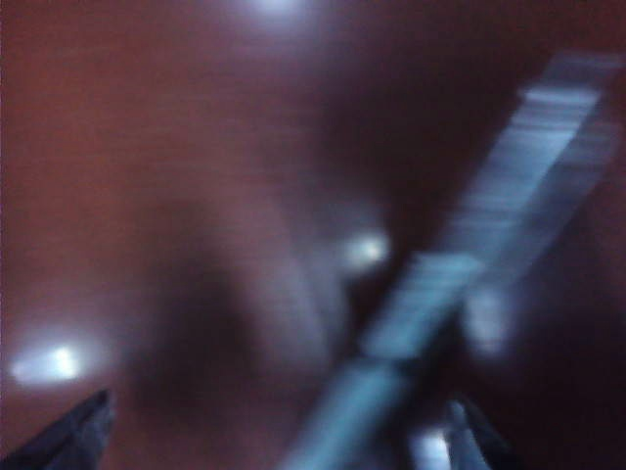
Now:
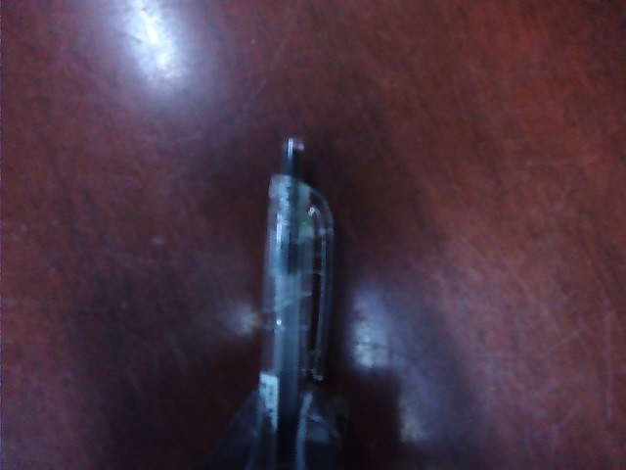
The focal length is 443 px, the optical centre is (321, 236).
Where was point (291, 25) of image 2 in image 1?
out of view
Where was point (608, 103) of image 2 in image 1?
out of view
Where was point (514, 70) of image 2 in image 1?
out of view
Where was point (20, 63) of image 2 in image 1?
out of view
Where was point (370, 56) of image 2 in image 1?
out of view
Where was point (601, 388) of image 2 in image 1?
out of view
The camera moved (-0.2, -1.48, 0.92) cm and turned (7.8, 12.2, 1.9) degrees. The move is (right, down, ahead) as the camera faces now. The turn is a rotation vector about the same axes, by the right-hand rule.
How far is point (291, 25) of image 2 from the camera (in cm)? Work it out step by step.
Same point in image 1: out of view, so can't triangulate
Depth by eye ≈ 10.7 cm
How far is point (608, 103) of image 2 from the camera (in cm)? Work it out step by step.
Same point in image 1: out of view, so can't triangulate
Depth by eye ≈ 10.3 cm
